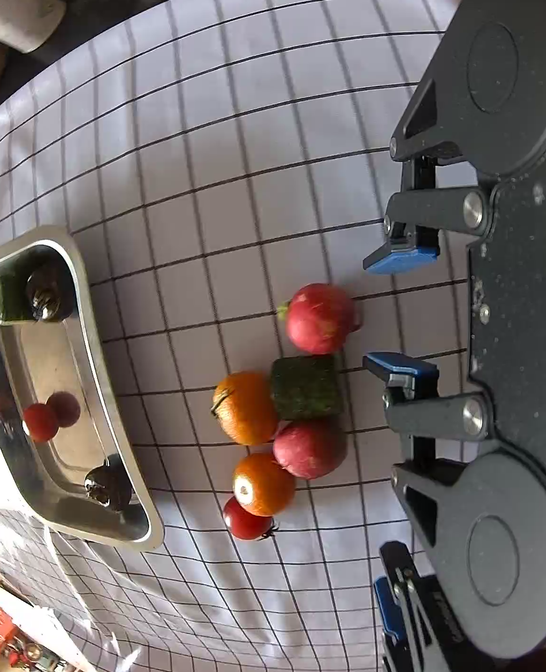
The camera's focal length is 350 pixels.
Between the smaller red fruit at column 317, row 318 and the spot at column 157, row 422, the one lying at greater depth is the spot at column 157, row 422.
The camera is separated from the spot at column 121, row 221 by 21.3 cm.
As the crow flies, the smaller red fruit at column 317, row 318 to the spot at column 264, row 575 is 23.9 cm.
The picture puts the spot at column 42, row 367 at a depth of 25.5 cm.
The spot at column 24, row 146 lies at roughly 21.6 cm from the camera.
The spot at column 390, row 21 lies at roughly 14.9 cm from the camera.
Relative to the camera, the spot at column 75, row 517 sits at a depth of 26.2 cm.
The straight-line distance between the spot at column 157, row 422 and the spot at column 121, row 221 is 14.2 cm.
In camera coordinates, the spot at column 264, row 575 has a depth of 25.9 cm.
